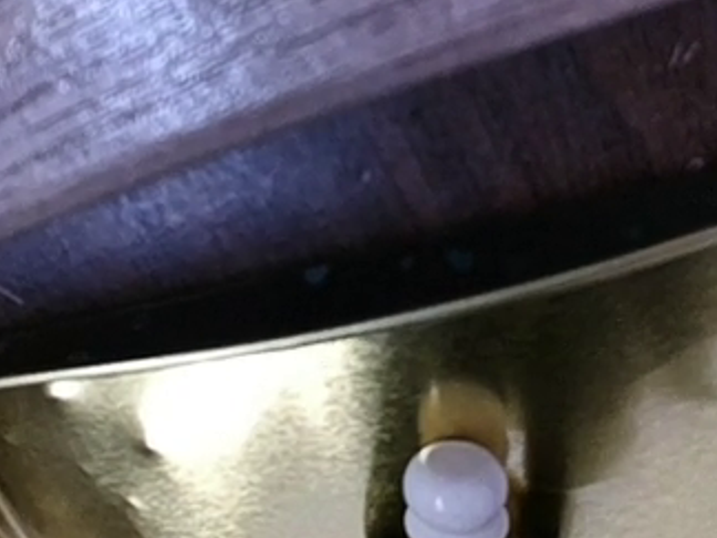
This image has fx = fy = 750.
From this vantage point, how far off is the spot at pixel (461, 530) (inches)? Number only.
3.1
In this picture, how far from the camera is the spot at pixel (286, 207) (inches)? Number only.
3.0
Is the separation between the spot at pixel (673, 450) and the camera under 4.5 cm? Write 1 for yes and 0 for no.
0
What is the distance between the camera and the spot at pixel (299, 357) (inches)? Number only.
3.2
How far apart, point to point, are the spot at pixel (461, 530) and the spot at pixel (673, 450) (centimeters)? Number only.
2.7
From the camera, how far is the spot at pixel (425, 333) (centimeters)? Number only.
7.8
